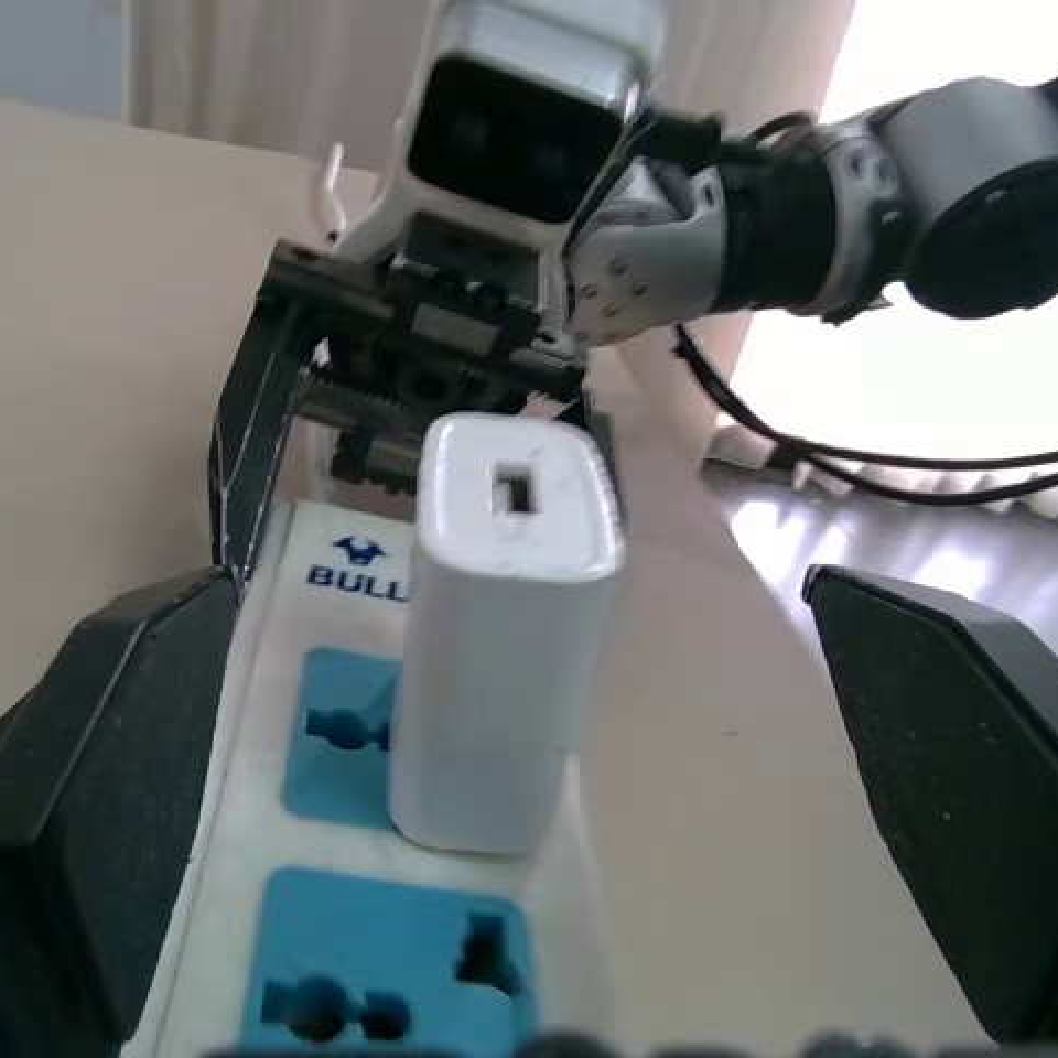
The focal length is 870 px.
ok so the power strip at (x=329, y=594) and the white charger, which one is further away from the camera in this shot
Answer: the power strip
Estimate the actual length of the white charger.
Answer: roughly 63 millimeters
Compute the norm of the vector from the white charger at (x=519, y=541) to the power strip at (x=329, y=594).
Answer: roughly 66 millimeters
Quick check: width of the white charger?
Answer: roughly 24 millimeters
